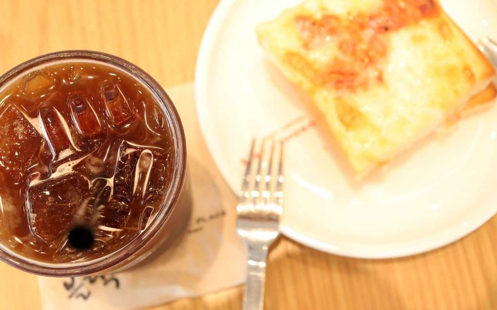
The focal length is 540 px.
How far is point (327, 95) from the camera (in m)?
0.287
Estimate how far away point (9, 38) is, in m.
0.314
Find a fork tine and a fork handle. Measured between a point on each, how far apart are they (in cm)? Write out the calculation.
Fork tine: at (280, 177), depth ≈ 28.8 cm
Fork handle: at (255, 277), depth ≈ 27.5 cm
Offset across the image ≈ 5.2 cm
Depth offset = 28.8 - 27.5 = 1.3 cm
Total distance = √(offset across the image² + depth offset²) = √(5.2² + 1.3²) = 5.4 cm
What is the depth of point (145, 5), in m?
0.319
